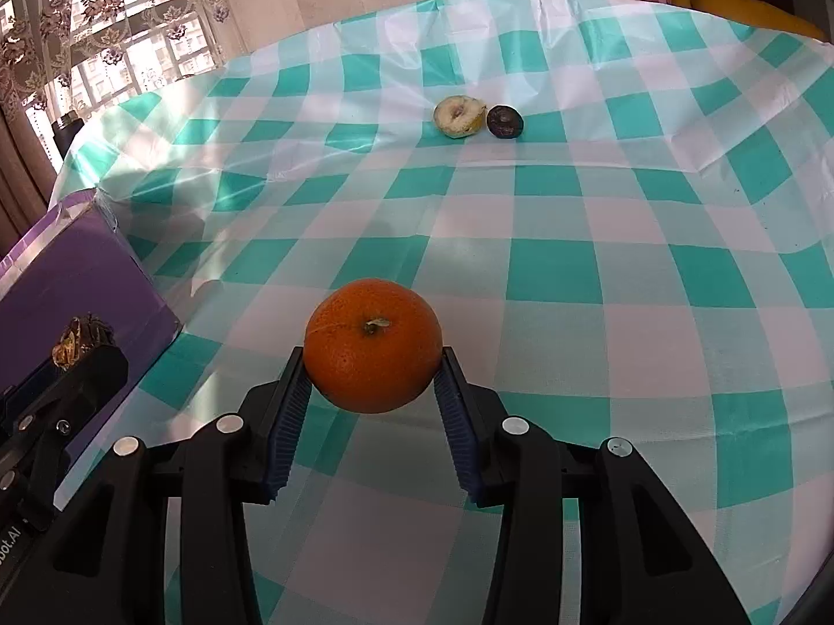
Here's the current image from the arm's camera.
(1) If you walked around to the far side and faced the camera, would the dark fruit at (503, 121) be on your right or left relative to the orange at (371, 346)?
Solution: left
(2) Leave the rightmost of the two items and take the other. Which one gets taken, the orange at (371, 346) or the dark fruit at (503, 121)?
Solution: the orange
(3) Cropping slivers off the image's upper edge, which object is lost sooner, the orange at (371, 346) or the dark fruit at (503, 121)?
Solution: the dark fruit
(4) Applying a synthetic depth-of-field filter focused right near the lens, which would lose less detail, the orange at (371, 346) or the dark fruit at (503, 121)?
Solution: the orange
